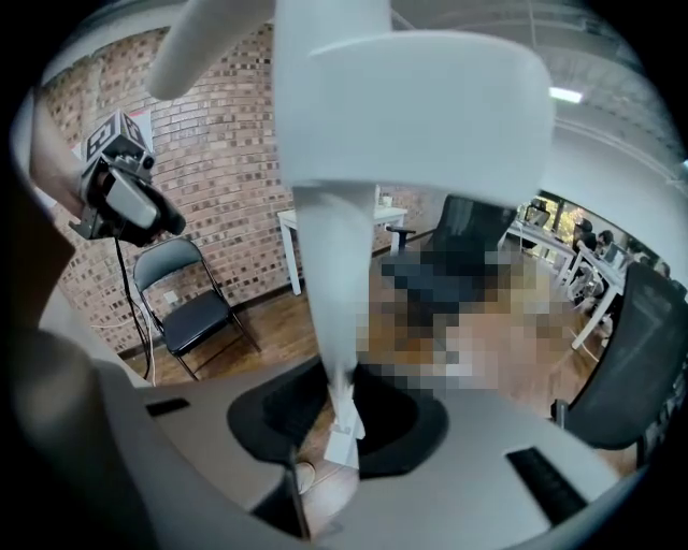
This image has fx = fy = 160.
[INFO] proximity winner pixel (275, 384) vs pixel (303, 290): pixel (275, 384)
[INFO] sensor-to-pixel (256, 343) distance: 103.2 cm
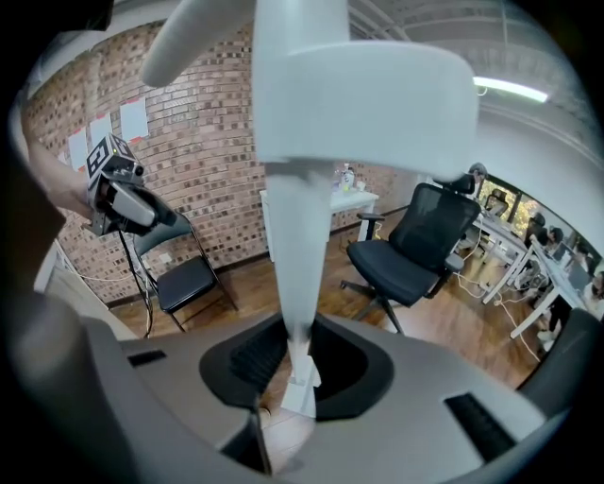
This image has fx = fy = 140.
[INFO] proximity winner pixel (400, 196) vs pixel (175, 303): pixel (175, 303)
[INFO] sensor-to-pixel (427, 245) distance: 76.4 cm
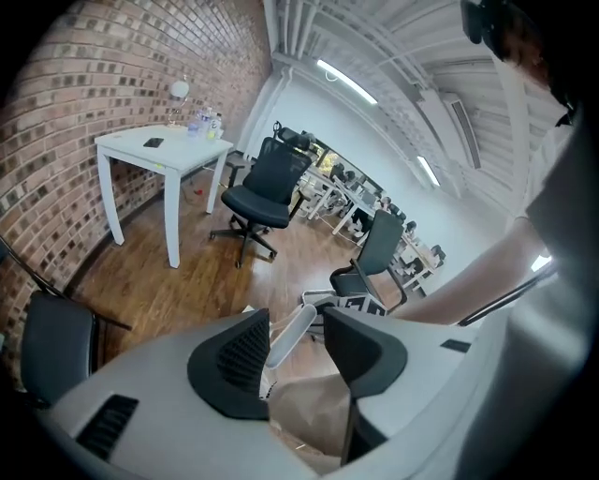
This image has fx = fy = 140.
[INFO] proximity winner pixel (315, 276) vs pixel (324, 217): pixel (315, 276)
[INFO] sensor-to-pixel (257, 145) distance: 319.2 cm
